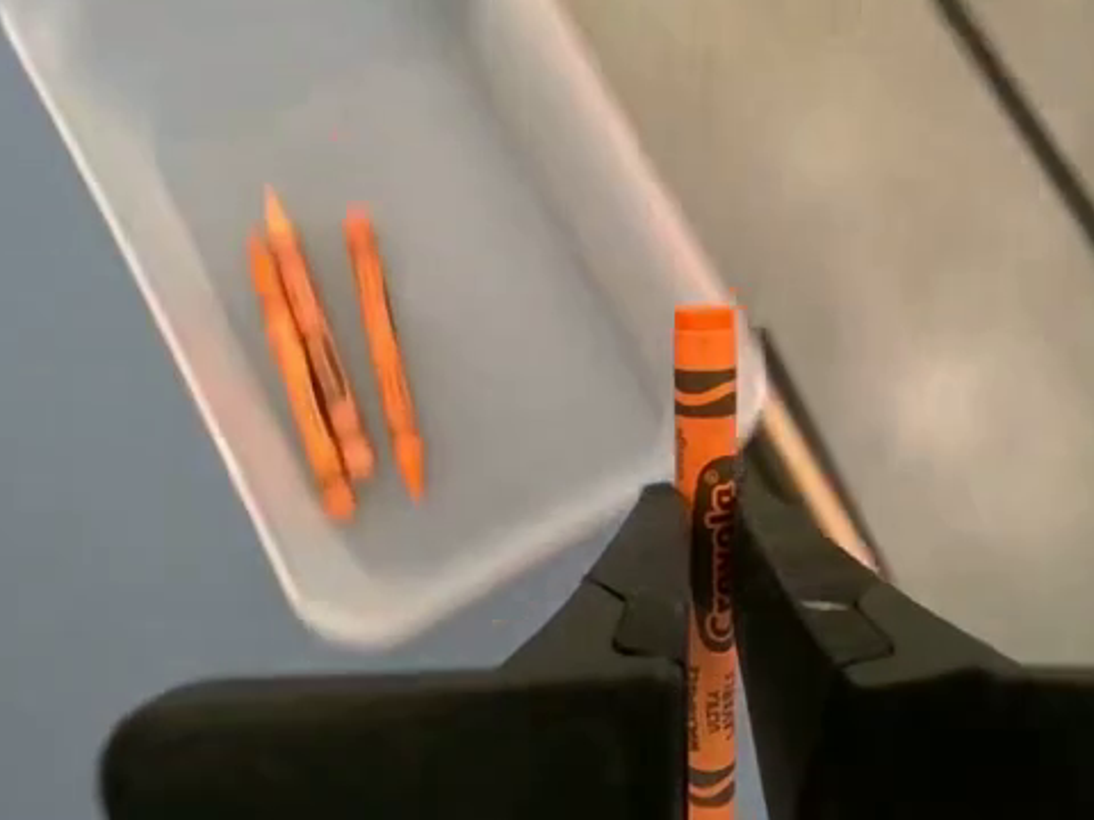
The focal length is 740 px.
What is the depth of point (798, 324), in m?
1.21
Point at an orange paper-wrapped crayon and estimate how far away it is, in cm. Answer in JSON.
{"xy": [286, 345], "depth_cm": 22.3}
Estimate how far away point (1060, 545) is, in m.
1.24
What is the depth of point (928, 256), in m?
1.30
